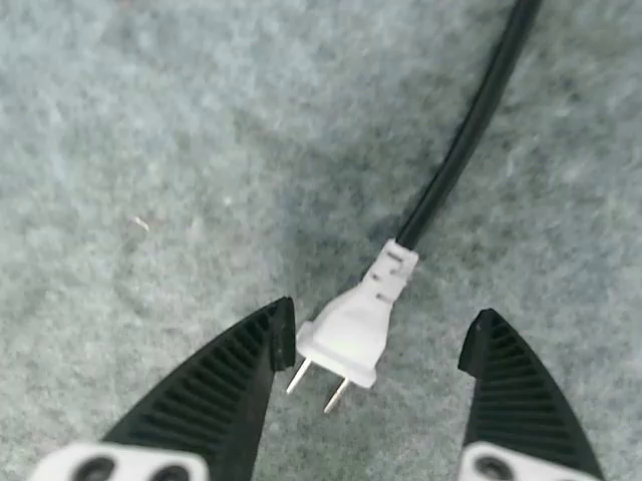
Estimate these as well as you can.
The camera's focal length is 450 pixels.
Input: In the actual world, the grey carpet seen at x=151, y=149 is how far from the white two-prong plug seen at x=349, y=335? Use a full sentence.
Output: As the crow flies, the grey carpet seen at x=151, y=149 to the white two-prong plug seen at x=349, y=335 is 7.1 centimetres.
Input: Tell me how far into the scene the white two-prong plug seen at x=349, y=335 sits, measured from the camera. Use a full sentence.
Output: Looking through the camera, the white two-prong plug seen at x=349, y=335 is about 12.2 centimetres away.
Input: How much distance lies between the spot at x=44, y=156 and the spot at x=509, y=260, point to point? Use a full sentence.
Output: A string stretched from the spot at x=44, y=156 to the spot at x=509, y=260 would measure 12.7 centimetres.
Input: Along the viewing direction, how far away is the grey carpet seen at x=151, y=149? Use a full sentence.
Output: Relative to the camera, the grey carpet seen at x=151, y=149 sits at a depth of 11.7 centimetres.
